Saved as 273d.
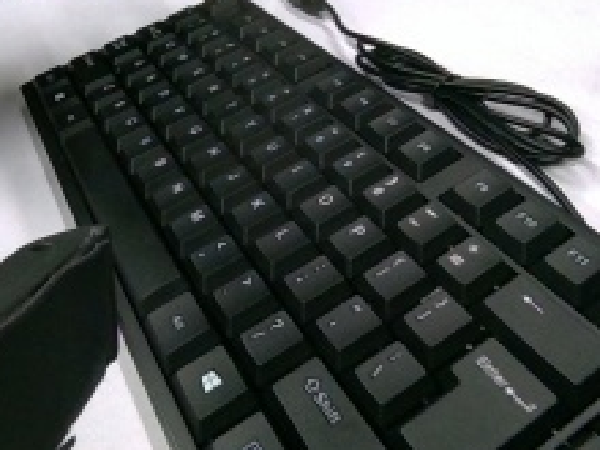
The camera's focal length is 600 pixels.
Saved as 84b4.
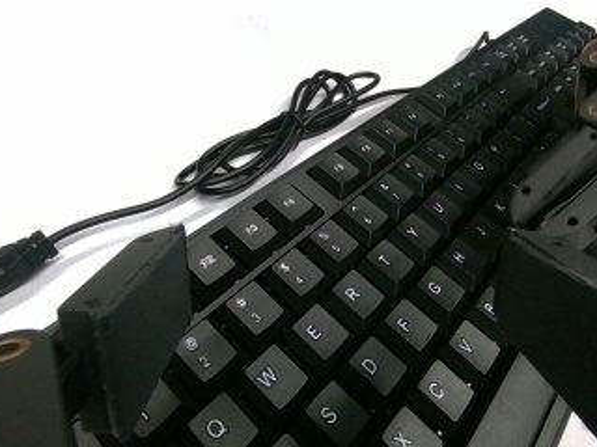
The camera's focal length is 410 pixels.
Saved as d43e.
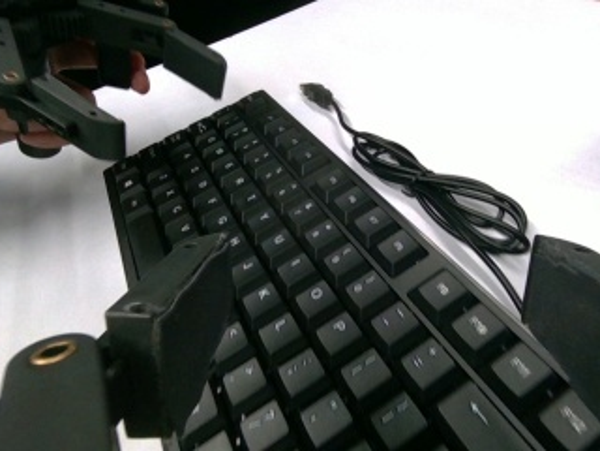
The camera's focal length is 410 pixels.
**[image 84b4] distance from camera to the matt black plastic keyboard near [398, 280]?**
5.5 in

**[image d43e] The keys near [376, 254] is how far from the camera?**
6.8 in

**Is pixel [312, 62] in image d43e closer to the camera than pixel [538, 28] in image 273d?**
No

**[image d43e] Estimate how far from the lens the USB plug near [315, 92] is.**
12.0 in

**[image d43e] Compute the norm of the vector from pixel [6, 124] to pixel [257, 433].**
8.4 in

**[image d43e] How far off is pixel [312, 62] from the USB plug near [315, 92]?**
3.0 in

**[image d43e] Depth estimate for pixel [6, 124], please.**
9.3 in

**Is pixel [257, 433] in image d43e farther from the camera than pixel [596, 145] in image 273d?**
No

